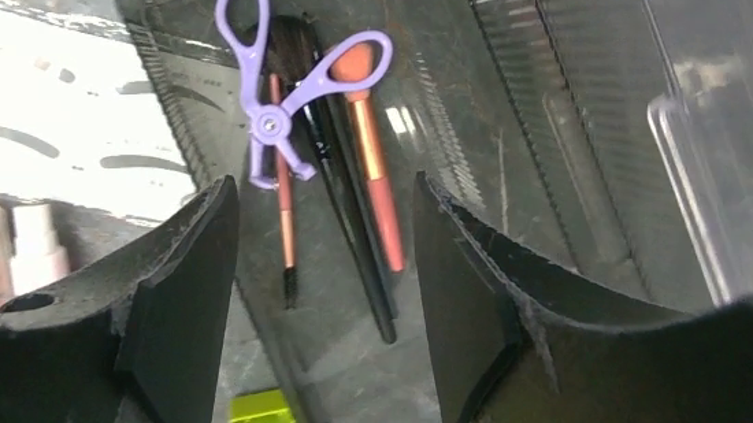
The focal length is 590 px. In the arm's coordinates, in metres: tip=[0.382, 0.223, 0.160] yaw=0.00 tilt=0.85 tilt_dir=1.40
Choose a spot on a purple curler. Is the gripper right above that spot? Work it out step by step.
Purple curler: pixel (271, 115)
Spot straight below the gripper: (278, 146)
Gap right in the image ≈ -0.003 m
Gap up in the image ≈ 0.014 m
Image right, in the arm's axes = (cos(yaw), sin(yaw)) = (cos(0.00), sin(0.00)) = (1.000, 0.000)
Image up, in the arm's axes = (-sin(yaw), cos(yaw)) = (0.000, 1.000)
Move = gap right * image right + gap up * image up = -0.003 * (1.000, 0.000) + 0.014 * (0.000, 1.000) = (-0.003, 0.014) m
Target = tip + move = (0.382, 0.223) + (-0.003, 0.014) = (0.379, 0.237) m
Length of the move = sqrt((-0.003)^2 + 0.014^2) = 0.014 m
Lined up (within 0.02 m)? 0.014 < 0.02, so yes
